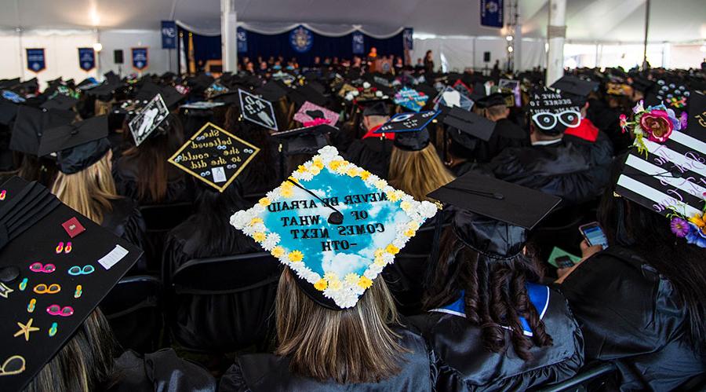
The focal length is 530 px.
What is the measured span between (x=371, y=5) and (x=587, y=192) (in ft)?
70.4

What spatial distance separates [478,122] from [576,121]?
3.17 feet

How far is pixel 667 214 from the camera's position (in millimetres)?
1849

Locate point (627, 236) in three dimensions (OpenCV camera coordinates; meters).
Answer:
(1.03, 0.15, 1.98)

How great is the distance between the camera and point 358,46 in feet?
87.1

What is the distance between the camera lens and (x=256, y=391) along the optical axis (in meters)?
1.35

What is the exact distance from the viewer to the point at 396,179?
3.24 meters

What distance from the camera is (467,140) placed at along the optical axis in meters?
4.52

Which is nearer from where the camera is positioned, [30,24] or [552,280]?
[552,280]

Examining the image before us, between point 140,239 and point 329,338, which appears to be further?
point 140,239

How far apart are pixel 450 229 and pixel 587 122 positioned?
149 inches

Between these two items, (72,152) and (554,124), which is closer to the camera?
(72,152)

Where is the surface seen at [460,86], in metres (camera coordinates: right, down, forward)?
(1.57, -1.61, 7.73)

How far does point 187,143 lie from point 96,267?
1.72 metres

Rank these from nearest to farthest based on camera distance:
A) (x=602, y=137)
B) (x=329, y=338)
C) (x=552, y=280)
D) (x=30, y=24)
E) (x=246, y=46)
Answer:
1. (x=329, y=338)
2. (x=552, y=280)
3. (x=602, y=137)
4. (x=30, y=24)
5. (x=246, y=46)

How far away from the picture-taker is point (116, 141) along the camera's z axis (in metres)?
5.91

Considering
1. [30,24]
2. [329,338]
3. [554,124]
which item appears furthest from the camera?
[30,24]

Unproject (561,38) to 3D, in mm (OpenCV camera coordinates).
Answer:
(3825, -2896, 9688)

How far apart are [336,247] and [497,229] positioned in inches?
21.2

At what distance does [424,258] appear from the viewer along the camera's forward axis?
3.07 m

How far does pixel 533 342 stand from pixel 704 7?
29615 millimetres

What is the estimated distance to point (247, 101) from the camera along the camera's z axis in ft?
15.0

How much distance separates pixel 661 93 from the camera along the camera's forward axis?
586 centimetres
